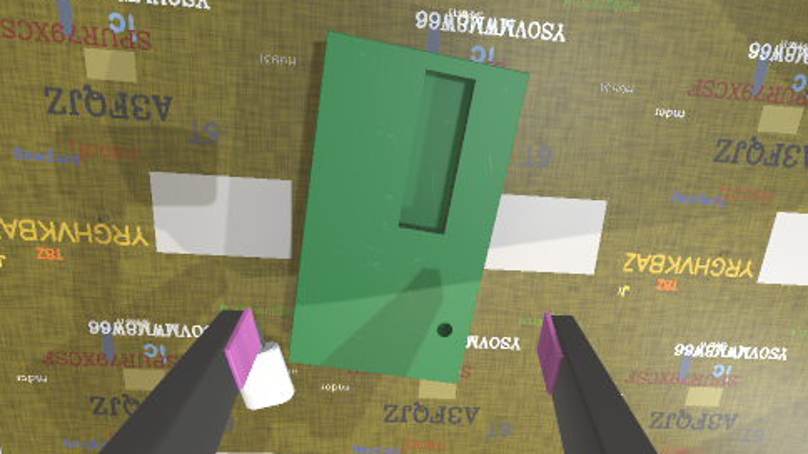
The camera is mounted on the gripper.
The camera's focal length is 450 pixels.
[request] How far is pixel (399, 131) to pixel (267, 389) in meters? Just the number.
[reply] 0.165
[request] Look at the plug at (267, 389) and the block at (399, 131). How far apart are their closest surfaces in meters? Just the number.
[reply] 0.010
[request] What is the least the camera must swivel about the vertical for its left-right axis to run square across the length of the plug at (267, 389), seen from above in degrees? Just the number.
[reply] 11
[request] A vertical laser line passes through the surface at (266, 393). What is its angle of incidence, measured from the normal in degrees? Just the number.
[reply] 1
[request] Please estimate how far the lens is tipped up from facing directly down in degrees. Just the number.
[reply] 14
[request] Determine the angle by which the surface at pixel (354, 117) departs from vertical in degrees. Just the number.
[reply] 90
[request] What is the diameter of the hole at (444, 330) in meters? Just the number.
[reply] 0.009
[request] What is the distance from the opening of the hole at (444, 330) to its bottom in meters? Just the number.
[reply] 0.013
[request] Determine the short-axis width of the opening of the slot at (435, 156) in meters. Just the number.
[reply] 0.024
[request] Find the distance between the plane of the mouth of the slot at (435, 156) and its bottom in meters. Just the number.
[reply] 0.011
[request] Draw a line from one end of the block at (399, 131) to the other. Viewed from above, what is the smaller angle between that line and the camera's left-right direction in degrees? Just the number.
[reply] 80
